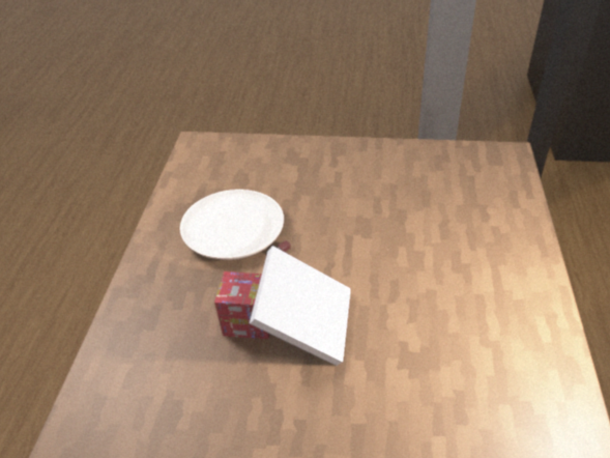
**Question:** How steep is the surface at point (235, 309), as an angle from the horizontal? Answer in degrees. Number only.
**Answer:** 89

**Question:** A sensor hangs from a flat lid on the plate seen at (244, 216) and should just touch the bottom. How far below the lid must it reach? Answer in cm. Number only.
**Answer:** 2.0

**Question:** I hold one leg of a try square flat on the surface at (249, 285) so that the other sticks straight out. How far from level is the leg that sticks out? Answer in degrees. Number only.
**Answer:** 90

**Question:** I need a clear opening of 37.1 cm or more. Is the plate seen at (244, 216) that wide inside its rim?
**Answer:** No

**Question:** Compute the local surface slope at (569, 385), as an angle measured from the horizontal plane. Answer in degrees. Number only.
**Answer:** 0

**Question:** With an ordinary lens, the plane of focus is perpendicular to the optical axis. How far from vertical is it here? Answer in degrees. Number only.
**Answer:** 42

